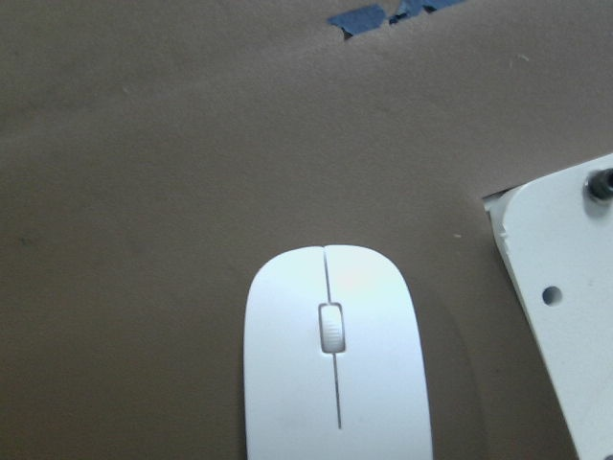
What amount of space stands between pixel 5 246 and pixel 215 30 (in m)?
0.111

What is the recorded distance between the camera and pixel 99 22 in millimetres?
169

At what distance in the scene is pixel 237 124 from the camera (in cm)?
16.7

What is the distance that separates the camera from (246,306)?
0.476 ft

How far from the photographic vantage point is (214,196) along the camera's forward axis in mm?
164

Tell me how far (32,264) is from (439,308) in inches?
5.83

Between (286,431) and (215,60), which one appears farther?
(215,60)

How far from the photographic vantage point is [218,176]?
0.165m

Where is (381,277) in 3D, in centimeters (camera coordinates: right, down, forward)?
(2.5, 1.5, 14.7)

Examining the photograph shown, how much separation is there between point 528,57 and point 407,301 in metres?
0.107

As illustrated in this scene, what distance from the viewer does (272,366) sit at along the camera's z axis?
0.138 metres

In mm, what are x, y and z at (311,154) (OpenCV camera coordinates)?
(2, -29, 166)

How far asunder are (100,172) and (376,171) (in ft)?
0.335

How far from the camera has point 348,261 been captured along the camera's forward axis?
0.148 meters

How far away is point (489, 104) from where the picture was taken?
0.169m

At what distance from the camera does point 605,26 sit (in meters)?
0.173

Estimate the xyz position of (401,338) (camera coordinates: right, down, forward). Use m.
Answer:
(0.030, 0.033, 0.140)

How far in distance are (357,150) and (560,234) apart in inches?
3.03

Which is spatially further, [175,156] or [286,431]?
[175,156]

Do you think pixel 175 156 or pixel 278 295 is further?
pixel 175 156

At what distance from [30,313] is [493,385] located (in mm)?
168
